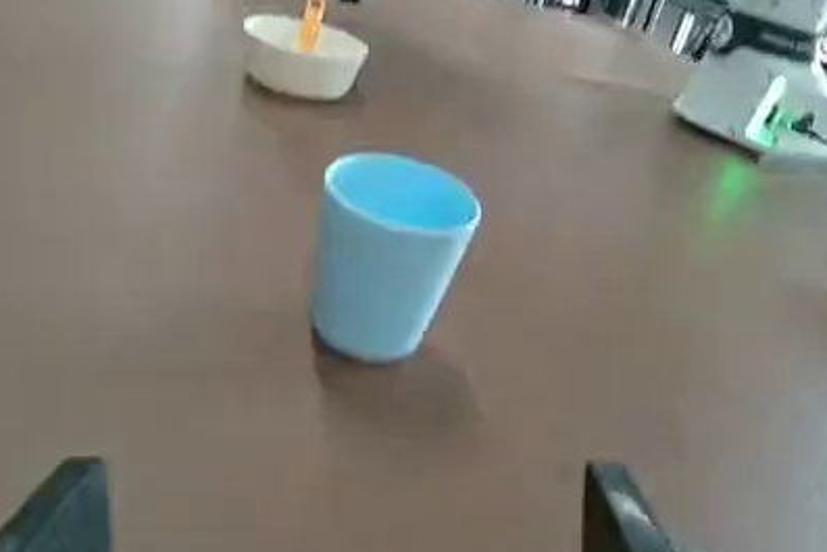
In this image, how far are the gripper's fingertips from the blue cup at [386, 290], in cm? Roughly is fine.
22

